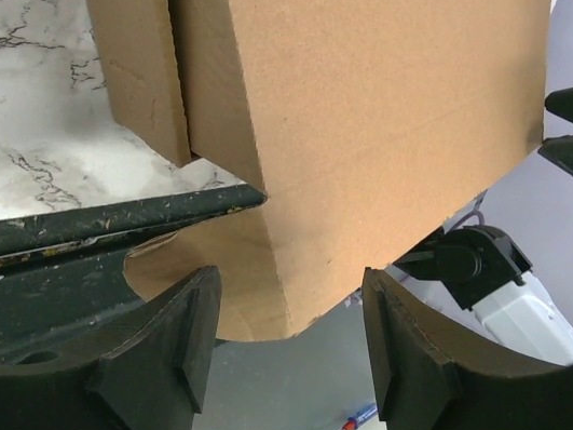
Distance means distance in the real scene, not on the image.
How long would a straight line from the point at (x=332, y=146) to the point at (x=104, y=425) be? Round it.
Around 11 centimetres.
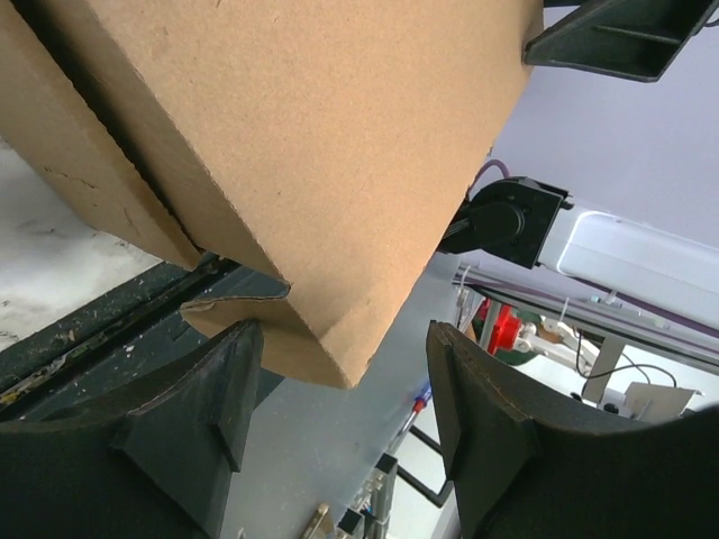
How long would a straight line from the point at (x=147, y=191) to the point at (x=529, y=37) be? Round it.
Around 24 centimetres.
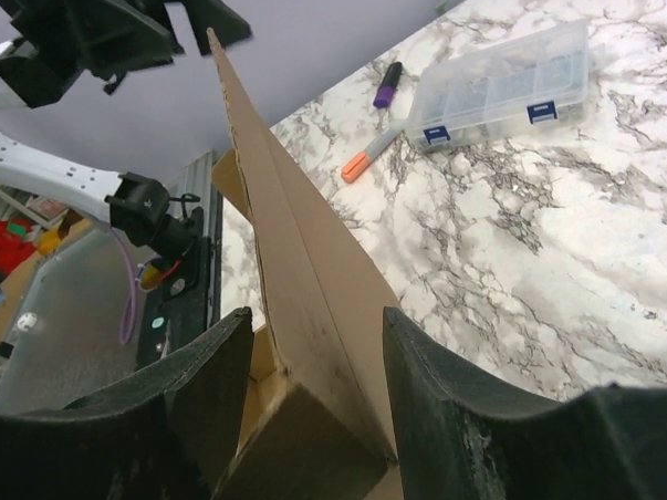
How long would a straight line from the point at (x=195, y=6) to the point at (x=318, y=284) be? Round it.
Around 35 centimetres.
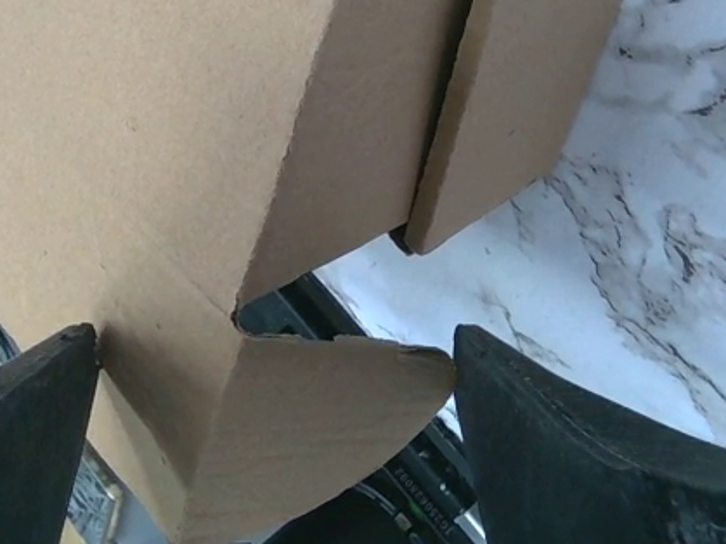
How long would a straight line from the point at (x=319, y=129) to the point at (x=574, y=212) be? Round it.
Around 12 centimetres.
